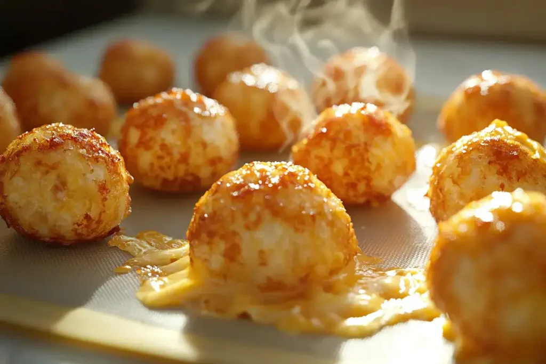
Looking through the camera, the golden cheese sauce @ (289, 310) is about 9.6 inches away.
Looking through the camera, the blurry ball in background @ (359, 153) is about 11.7 inches away.
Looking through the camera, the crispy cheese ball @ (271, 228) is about 9.7 inches away.
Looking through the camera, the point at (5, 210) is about 10.7 inches away.
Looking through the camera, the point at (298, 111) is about 14.1 inches away.
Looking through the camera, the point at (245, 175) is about 10.1 inches away.
